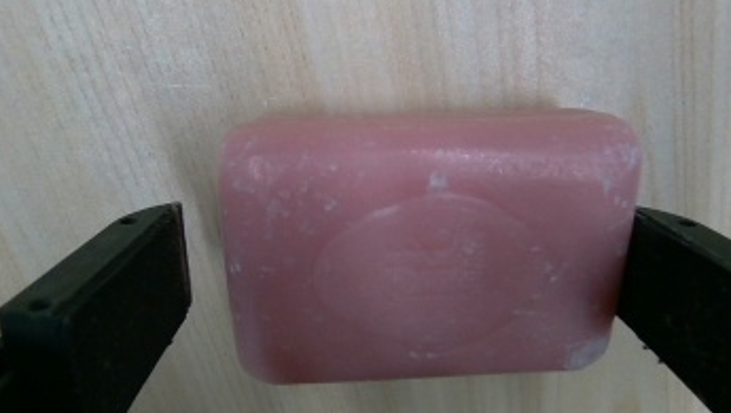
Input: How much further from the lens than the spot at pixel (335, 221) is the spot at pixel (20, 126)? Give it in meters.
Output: Compared with the spot at pixel (335, 221), the spot at pixel (20, 126) is farther from the lens by 0.028 metres.
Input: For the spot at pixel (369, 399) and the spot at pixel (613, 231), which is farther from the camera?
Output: Looking at the spot at pixel (369, 399) and the spot at pixel (613, 231), the one further back is the spot at pixel (369, 399).
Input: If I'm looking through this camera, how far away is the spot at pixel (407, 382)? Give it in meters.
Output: The camera sees the spot at pixel (407, 382) at a depth of 0.128 metres.
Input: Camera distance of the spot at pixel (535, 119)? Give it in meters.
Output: Along the camera's viewing axis, the spot at pixel (535, 119) is 0.073 metres out.
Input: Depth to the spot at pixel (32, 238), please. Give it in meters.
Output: The range from the camera to the spot at pixel (32, 238) is 0.108 metres.
